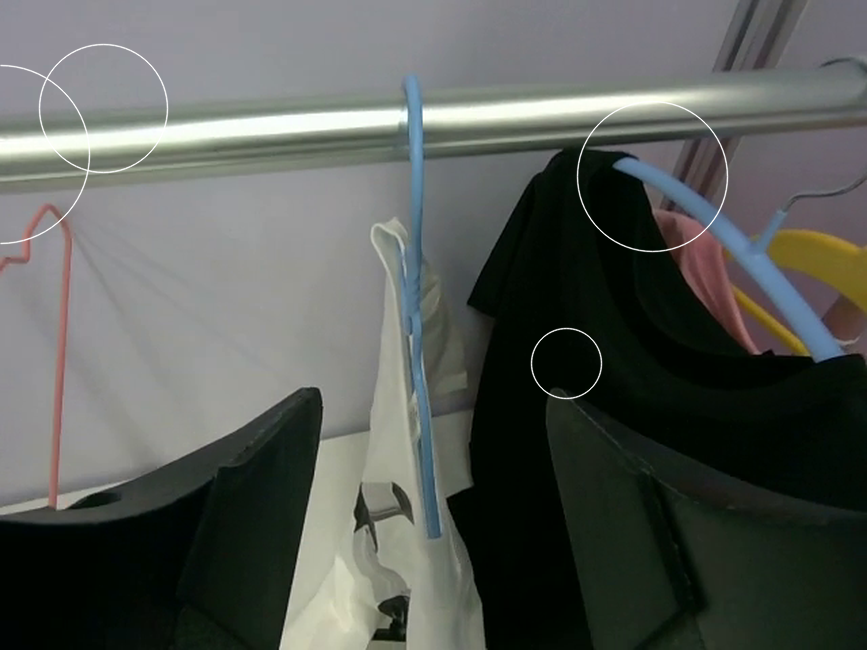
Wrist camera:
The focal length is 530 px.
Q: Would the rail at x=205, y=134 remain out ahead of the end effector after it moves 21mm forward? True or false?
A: True.
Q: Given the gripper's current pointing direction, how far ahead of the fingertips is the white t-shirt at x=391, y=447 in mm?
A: 107
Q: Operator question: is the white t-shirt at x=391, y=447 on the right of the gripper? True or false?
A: False.
